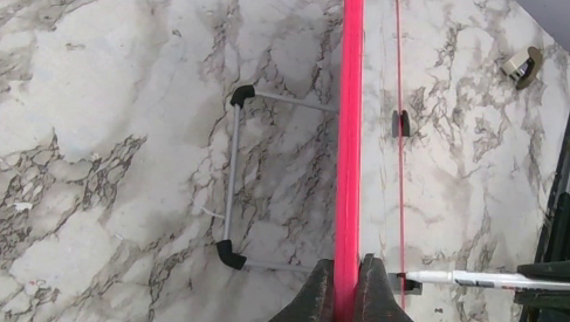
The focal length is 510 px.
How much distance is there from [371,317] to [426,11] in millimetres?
587

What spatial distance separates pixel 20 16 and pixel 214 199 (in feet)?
0.607

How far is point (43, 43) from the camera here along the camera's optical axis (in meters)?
0.401

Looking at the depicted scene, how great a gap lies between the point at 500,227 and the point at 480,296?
0.297 feet

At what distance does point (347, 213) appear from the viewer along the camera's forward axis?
0.126 metres

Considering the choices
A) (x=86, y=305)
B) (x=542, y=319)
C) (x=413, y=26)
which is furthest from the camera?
(x=413, y=26)

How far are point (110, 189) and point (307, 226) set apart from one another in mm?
149

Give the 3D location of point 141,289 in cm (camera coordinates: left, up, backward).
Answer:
(9.4, -8.6, -35.0)

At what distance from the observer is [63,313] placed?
328mm

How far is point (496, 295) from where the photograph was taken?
18.50 inches

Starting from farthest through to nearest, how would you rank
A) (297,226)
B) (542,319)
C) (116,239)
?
(542,319), (297,226), (116,239)

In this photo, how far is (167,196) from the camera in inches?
15.19

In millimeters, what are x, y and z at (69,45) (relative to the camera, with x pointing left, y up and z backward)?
(154, 83, -408)

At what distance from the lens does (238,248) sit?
1.276 feet

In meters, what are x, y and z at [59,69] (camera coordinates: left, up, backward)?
(0.157, 0.063, -0.397)

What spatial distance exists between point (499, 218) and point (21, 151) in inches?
17.12

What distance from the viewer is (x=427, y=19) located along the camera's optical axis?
61.0cm

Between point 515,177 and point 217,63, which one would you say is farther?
point 515,177

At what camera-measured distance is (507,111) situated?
60.4 cm

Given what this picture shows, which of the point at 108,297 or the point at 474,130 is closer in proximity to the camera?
the point at 108,297

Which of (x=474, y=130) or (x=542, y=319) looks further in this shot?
(x=474, y=130)

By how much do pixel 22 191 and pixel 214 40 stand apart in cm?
19.8

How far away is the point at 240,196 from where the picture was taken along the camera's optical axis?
40.9 centimetres
